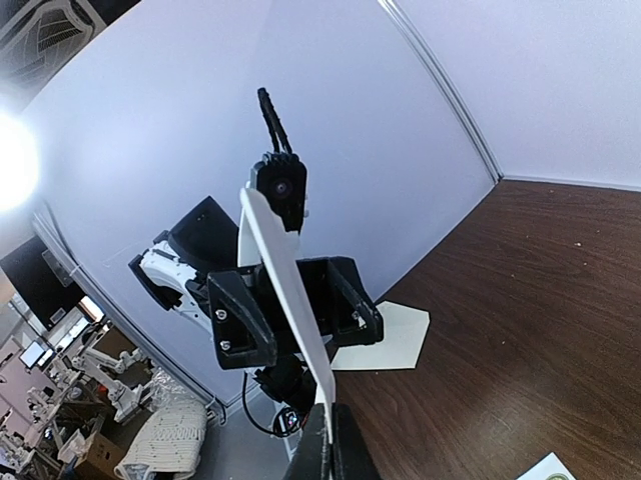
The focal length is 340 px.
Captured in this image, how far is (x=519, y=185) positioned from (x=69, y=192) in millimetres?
1097

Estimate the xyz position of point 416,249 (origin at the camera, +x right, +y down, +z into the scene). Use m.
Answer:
(0.242, 0.031, 0.883)

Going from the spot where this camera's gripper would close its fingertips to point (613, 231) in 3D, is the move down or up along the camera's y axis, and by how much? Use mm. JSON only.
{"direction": "up", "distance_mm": 66}

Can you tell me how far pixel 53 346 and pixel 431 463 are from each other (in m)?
4.687

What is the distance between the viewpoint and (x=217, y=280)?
0.203 m

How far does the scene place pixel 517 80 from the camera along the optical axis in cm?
61.4

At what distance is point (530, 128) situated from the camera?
26.60 inches

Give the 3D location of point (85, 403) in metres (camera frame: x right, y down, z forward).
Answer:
(-2.758, 1.910, 2.911)

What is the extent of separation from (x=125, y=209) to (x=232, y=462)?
23.86 inches

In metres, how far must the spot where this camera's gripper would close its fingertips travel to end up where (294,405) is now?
0.587

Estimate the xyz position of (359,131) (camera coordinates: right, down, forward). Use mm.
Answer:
(81, -256, 788)

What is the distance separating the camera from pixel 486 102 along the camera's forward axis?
0.750 m

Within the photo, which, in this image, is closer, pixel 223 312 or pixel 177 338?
pixel 223 312

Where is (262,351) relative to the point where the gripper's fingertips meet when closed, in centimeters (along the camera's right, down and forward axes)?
(-3.5, 0.7, 8.4)

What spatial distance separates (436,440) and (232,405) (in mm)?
573

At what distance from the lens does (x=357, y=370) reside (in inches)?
25.51

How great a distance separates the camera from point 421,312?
66.3cm

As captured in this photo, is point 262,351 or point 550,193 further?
point 550,193

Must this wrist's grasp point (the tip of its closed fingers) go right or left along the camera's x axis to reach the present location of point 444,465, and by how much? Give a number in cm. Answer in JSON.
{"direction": "right", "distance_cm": 15.9}

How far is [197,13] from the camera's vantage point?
24.80 inches

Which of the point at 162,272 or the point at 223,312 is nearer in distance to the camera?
the point at 223,312

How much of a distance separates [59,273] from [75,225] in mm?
195

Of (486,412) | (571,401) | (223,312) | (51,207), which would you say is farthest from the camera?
(51,207)

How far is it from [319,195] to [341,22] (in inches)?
17.46

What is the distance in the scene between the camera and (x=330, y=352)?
0.753m

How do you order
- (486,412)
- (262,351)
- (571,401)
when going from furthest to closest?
(486,412)
(571,401)
(262,351)

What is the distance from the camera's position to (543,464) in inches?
11.01
